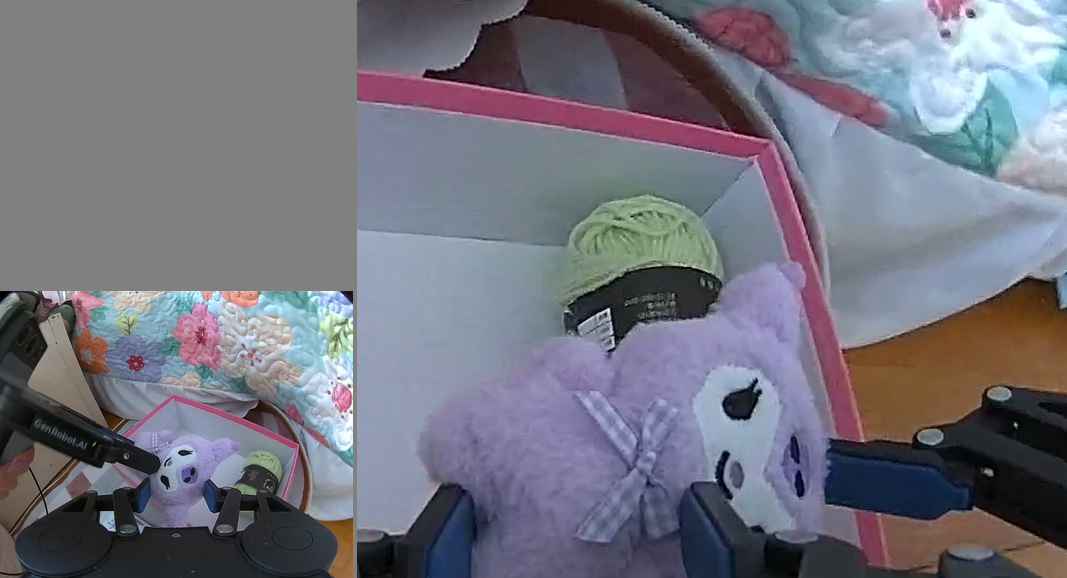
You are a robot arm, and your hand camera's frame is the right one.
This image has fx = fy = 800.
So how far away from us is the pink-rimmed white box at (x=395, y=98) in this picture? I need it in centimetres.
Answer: Approximately 27.8cm
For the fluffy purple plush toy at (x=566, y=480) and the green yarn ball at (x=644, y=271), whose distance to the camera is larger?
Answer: The green yarn ball
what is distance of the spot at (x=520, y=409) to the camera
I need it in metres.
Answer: Approximately 0.149m
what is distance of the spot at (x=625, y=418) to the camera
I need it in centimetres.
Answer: Approximately 15.8cm
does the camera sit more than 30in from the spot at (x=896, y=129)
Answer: No
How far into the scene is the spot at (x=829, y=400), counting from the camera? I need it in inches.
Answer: Approximately 12.7in
